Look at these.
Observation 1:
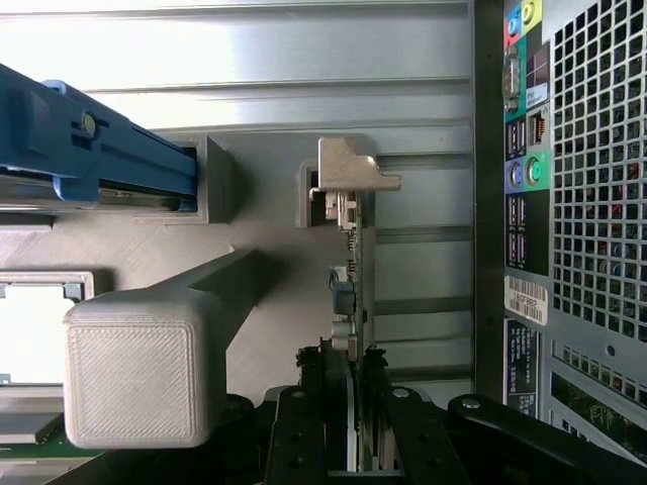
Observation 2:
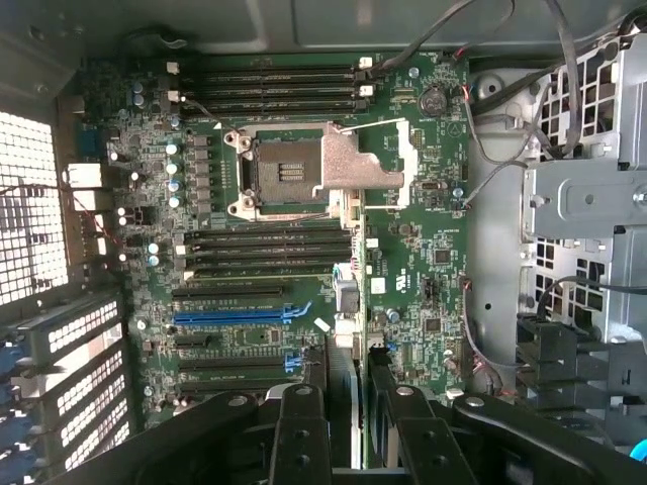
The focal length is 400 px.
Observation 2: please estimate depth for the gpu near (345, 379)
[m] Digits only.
0.133

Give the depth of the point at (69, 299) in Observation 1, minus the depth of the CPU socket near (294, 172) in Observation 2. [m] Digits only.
-0.119

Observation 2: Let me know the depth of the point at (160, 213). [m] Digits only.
0.320

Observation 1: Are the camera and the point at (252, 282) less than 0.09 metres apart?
no

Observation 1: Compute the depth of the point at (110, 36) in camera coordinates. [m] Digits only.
0.209

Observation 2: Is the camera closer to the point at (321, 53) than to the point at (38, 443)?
no

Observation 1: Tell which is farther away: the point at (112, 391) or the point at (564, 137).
point at (564, 137)

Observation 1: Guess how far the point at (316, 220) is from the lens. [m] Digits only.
0.186

